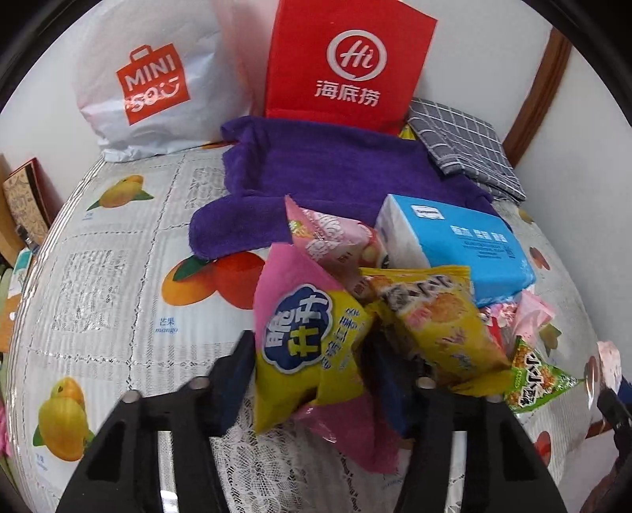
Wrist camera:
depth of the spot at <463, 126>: 40 centimeters
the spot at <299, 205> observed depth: 18 centimeters
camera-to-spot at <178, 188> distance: 22 centimeters
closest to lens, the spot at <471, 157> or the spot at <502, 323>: The spot at <502, 323>
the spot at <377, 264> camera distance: 15 centimeters
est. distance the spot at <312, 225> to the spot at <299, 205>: 4 centimeters
